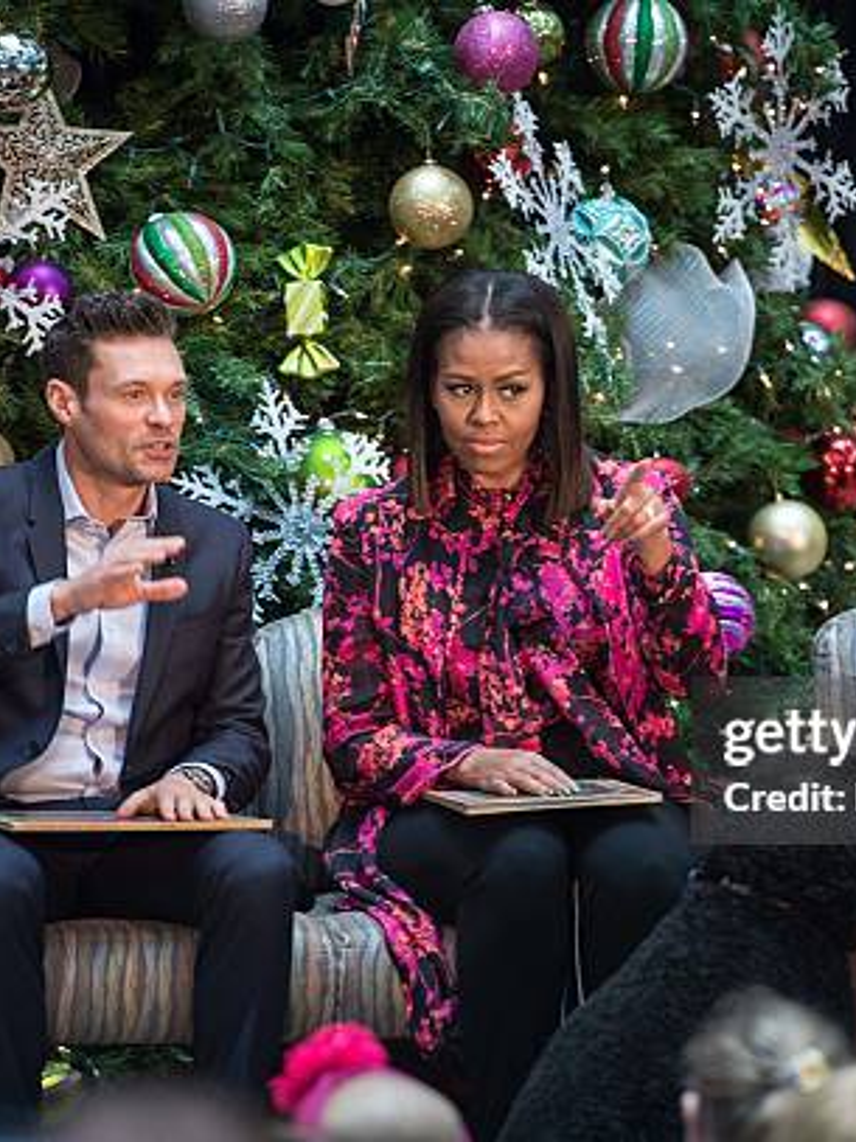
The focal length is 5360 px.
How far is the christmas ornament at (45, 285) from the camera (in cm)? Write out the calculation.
Edges: (12, 273), (72, 292)
Real size ≈ 12.1 cm
Apparent size = sqrt((72 - 12)^2 + (292 - 273)^2) = 63 px
Depth = focal length * real size / apparent size = 5360 * 12.1 / 63 = 1029.5 cm
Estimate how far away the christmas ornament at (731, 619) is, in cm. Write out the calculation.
Edges: (717, 571), (740, 654)
Real size ≈ 16.7 cm
Apparent size = sqrt((740 - 717)^2 + (654 - 571)^2) = 86 px
Depth = focal length * real size / apparent size = 5360 * 16.7 / 86 = 1040.8 cm
